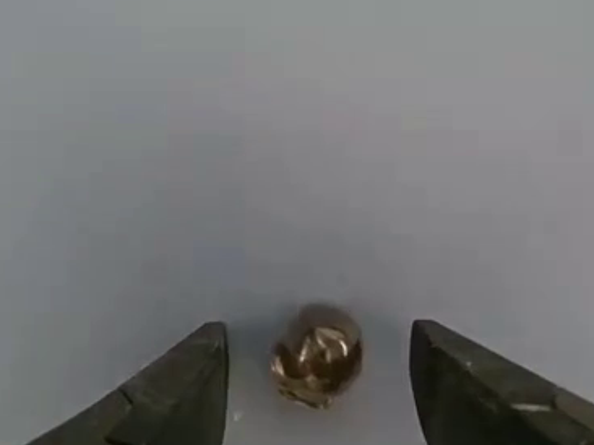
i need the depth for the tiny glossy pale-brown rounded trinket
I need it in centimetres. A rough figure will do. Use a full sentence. The tiny glossy pale-brown rounded trinket is at a depth of 10 centimeters.
